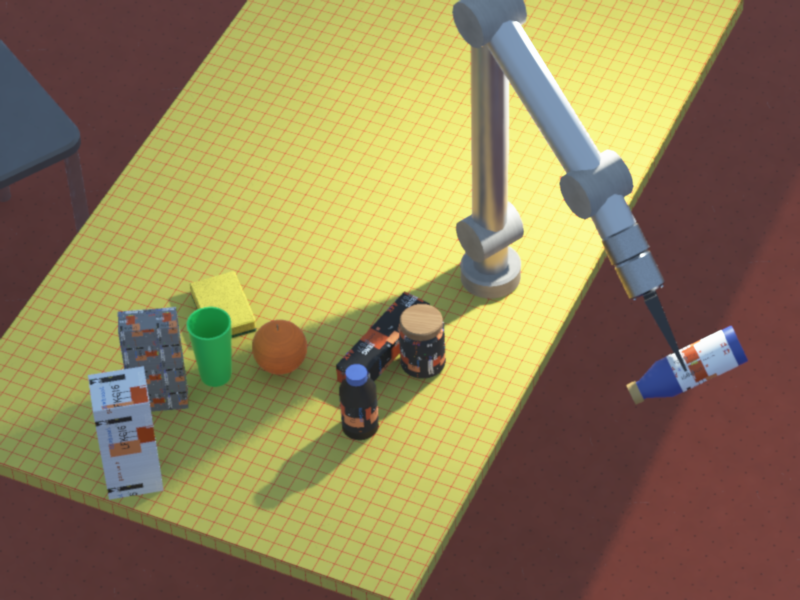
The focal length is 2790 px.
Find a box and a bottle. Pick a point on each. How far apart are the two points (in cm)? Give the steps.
Box: pixel (125, 432), depth ≈ 386.3 cm
Bottle: pixel (697, 365), depth ≈ 381.9 cm
Offset in the image plane ≈ 79.3 cm
Depth offset = 386.3 − 381.9 = 4.4 cm
Distance = √(offset in the image plane² + depth offset²) = √(79.3² + 4.4²) = 79.4 cm
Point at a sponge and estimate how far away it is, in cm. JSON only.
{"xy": [225, 299], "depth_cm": 418.1}
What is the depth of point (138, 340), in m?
3.955
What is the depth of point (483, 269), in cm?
417.5
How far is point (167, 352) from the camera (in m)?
3.978
